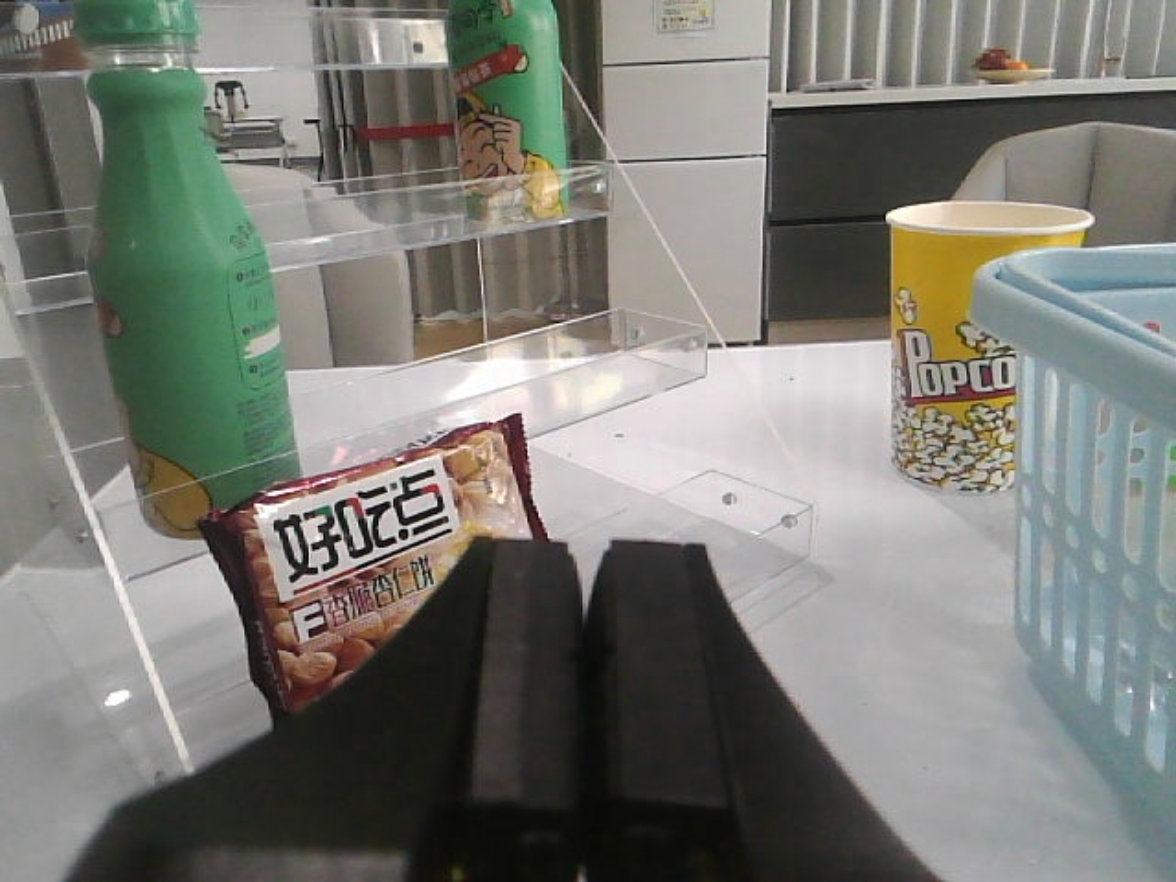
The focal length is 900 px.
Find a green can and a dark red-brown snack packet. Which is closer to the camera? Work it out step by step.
Green can: at (504, 41), depth: about 50.4 cm
Dark red-brown snack packet: at (327, 559), depth: about 34.9 cm
Comparison: 34.9 < 50.4
Closer to the camera: dark red-brown snack packet
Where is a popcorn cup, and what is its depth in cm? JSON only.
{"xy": [952, 375], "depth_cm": 57.7}
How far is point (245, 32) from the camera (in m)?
0.479
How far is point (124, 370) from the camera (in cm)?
34.9
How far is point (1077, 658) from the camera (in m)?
0.371
